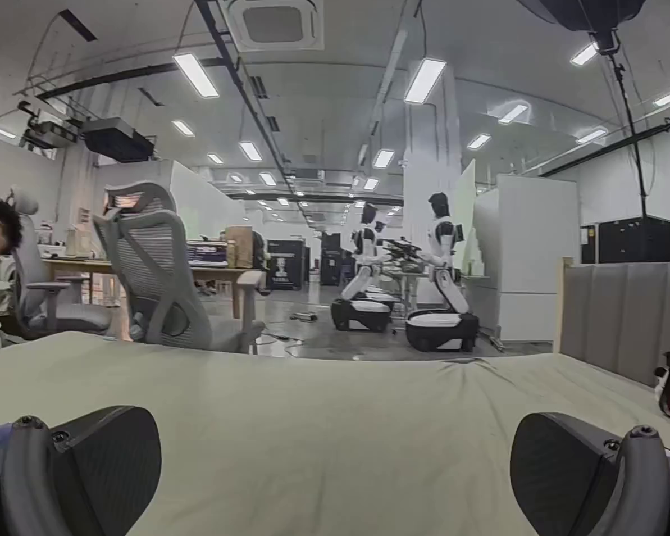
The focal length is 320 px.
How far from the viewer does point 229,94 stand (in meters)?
6.872

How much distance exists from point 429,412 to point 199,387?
21.73 inches

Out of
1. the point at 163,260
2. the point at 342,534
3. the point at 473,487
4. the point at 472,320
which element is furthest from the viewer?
the point at 472,320

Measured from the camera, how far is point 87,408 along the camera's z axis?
1.604ft

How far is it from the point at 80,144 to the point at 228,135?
422.2cm

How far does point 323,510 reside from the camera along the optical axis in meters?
0.336

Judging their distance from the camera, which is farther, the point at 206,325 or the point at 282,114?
the point at 282,114

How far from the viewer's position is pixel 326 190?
872.6cm

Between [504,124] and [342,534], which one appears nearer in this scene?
[342,534]

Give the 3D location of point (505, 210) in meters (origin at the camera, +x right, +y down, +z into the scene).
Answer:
(1.729, -0.572, 2.915)

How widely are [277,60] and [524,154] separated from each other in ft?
24.537

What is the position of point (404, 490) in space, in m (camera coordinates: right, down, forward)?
(0.098, 0.317, 0.378)

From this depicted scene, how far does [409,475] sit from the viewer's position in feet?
1.362

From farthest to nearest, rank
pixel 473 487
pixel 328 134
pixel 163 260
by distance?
1. pixel 328 134
2. pixel 163 260
3. pixel 473 487

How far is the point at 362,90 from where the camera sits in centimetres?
679.5

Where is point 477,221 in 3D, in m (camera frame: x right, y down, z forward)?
(1.778, -0.575, 3.727)

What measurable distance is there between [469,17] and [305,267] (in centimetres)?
676.2

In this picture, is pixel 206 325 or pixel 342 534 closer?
pixel 342 534

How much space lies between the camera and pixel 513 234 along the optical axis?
9.534ft

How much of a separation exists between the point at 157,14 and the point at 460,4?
5.153 m

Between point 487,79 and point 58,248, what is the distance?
7967 mm

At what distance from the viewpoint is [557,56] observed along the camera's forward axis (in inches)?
174.00

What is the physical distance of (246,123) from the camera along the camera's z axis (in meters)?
7.871
